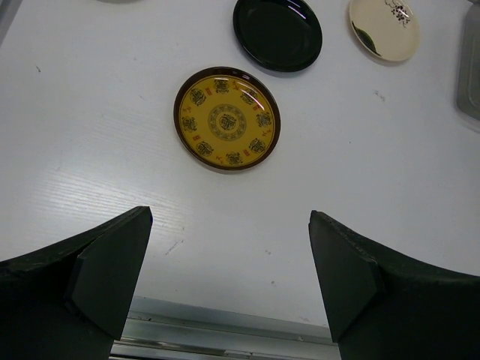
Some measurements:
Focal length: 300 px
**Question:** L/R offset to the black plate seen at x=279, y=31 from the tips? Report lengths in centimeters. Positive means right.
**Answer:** 6.5

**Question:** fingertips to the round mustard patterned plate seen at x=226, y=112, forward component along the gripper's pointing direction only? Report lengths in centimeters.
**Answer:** 26.0

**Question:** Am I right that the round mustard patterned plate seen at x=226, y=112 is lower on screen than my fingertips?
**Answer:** no

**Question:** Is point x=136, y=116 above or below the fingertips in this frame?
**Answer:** above

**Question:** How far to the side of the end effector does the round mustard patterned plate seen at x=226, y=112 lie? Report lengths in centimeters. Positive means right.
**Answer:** -1.6

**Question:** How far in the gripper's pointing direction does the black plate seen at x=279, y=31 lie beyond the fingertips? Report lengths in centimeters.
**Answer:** 40.1

